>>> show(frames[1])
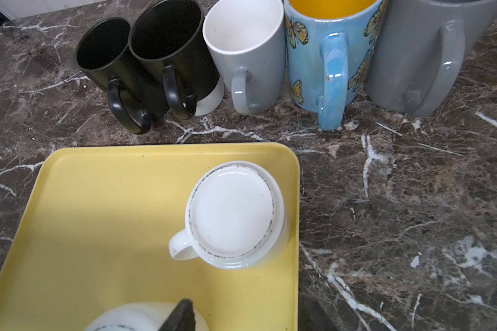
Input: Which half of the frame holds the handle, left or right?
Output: right
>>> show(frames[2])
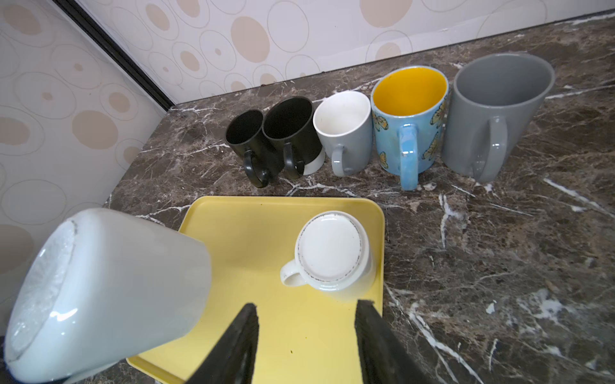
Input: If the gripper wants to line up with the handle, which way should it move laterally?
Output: right
